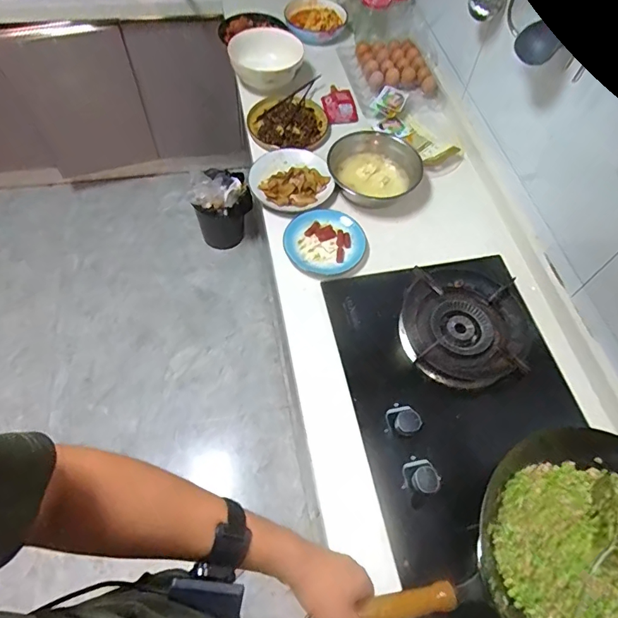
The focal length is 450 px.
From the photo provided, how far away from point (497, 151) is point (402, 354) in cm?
58.9

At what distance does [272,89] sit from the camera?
124.6cm

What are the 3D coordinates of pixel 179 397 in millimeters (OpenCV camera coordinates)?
(-485, 333, 1703)

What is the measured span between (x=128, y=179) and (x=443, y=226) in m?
1.728

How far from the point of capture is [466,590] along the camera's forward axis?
54.9 cm

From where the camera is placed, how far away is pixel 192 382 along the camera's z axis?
67.98 inches

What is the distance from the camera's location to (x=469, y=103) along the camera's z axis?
114.3 centimetres

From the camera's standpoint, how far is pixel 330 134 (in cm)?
119.2

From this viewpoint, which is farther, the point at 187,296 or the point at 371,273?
the point at 187,296

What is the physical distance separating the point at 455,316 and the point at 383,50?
0.900 metres

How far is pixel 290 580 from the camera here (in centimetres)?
47.3

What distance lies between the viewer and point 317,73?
130.7 centimetres

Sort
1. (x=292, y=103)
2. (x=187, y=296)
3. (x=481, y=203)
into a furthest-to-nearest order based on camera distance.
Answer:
1. (x=187, y=296)
2. (x=292, y=103)
3. (x=481, y=203)

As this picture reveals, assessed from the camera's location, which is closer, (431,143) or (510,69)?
(510,69)

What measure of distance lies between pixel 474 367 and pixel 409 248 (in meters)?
0.329

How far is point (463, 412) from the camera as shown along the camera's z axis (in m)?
0.809

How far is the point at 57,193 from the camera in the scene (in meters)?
2.185

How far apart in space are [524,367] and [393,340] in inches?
9.54

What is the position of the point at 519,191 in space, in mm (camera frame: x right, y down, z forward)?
(478, -266, 1030)

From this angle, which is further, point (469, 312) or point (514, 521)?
point (469, 312)

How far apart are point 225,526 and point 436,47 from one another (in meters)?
1.375

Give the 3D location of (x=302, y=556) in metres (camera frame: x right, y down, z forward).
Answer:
(-0.007, 0.264, 0.485)

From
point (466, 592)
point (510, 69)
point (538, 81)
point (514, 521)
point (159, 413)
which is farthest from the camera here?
point (159, 413)
